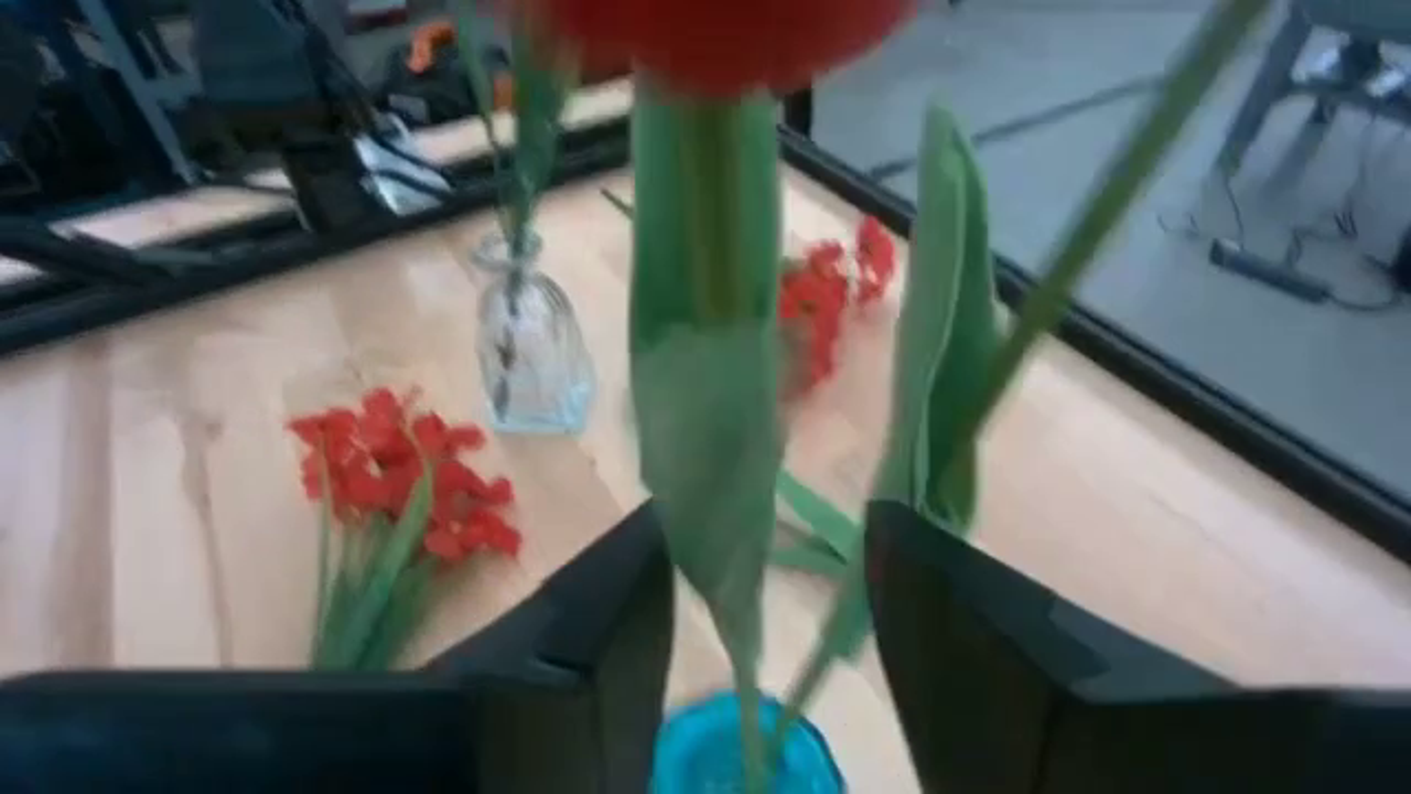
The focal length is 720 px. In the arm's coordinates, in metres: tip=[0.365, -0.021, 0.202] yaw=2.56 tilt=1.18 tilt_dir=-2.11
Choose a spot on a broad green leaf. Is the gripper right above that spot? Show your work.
Broad green leaf: pixel (702, 331)
Going straight down, the gripper lands at: (779, 523)
Offset right in the picture ≈ -0.009 m
Offset up in the picture ≈ 0.008 m
Picture right, in the arm's axes = (cos(yaw), sin(yaw)) = (cos(2.56), sin(2.56)) = (-0.836, 0.549)
Picture up, in the arm's axes = (-sin(yaw), cos(yaw)) = (-0.549, -0.836)
Move = offset right · picture right + offset up · picture up = -0.009 · (-0.836, 0.549) + 0.008 · (-0.549, -0.836) = (0.003, -0.012) m
Goal = tip + move = (0.365, -0.021) + (0.003, -0.012) = (0.368, -0.033) m
Distance to move = √(0.003² + (-0.012)²) = 0.012 m
Lined up (within 0.02 m)? 0.012 < 0.02, so yes
